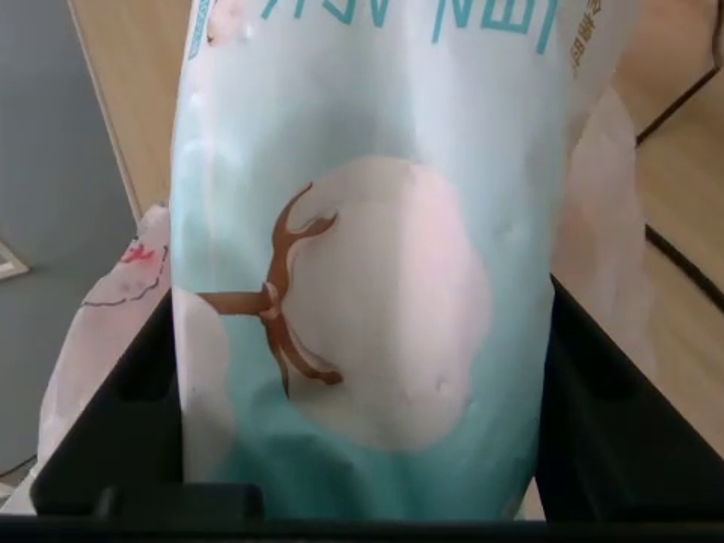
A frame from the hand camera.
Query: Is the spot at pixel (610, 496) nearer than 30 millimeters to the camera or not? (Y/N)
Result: N
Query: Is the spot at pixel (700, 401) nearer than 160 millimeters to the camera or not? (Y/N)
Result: N
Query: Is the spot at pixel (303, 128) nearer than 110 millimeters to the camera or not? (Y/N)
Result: Y
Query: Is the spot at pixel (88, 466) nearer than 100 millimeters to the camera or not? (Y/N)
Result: Y
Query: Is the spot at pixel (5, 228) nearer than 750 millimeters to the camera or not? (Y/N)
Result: N
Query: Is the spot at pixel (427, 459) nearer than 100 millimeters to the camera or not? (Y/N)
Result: Y
